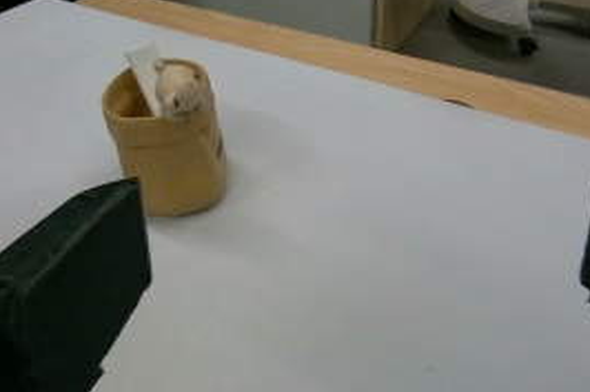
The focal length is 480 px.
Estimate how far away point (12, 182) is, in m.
0.35
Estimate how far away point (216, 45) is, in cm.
51.3
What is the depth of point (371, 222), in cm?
31.4
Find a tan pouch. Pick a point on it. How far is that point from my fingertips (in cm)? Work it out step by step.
Where the fingertips would meet: at (361, 191), depth ≈ 11.2 cm
Tan pouch: at (171, 153), depth ≈ 29.0 cm
Ahead = object depth − fingertip depth = 29.0 − 11.2 = 17.8 cm
Right of the fingertips ≈ -10.0 cm
Down from the fingertips ≈ -1.2 cm
Total distance = √(ahead² + right² + down²) = √(17.8² + (-10.0)² + (-1.2)²) = 20.5 cm
